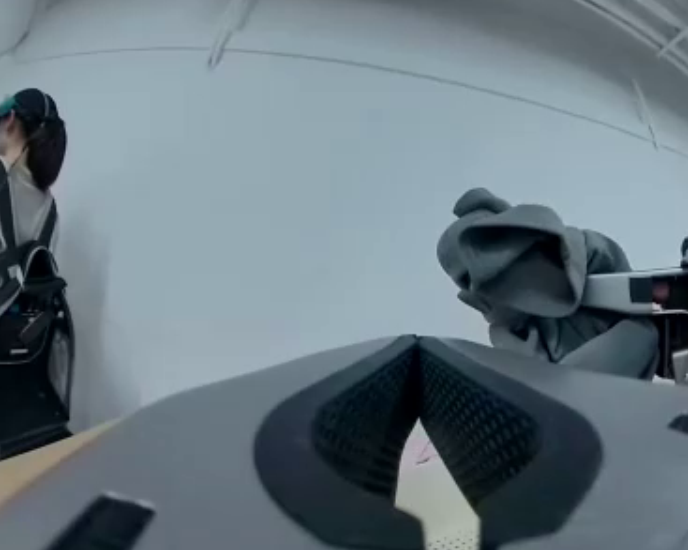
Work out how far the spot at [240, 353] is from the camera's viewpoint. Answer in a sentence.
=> The distance between the lens and the spot at [240, 353] is 93.8 centimetres.
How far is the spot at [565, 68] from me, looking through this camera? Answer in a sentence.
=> In camera coordinates, the spot at [565, 68] has a depth of 107.6 centimetres.
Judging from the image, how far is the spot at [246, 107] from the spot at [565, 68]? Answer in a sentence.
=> The segment joining the spot at [246, 107] and the spot at [565, 68] has a length of 185.9 centimetres.
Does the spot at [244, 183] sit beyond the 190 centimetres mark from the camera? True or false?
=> False.
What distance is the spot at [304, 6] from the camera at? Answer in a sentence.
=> The distance from the camera to the spot at [304, 6] is 110.3 centimetres.
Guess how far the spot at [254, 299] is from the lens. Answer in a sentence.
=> The camera is separated from the spot at [254, 299] by 95.2 centimetres.
